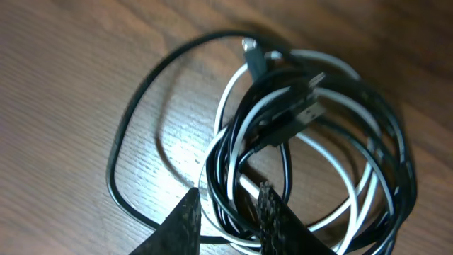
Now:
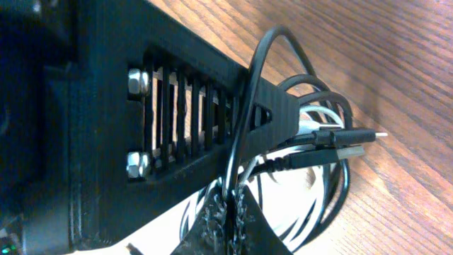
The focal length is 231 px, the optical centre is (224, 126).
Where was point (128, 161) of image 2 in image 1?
moved
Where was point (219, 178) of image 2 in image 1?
moved
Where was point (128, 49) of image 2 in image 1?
moved
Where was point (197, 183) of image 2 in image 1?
moved
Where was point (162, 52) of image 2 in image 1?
moved
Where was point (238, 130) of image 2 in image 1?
moved
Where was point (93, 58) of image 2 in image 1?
moved
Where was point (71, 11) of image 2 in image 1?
moved
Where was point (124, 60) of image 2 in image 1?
moved
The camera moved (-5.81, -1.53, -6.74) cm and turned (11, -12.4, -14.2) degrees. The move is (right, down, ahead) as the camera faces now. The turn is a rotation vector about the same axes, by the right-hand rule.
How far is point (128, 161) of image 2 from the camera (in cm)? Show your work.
Same point in image 1: it moved, so can't triangulate
Depth by eye ≈ 5.6 cm
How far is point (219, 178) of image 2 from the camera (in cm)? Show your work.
Same point in image 1: it moved, so can't triangulate
Depth by eye ≈ 7.9 cm
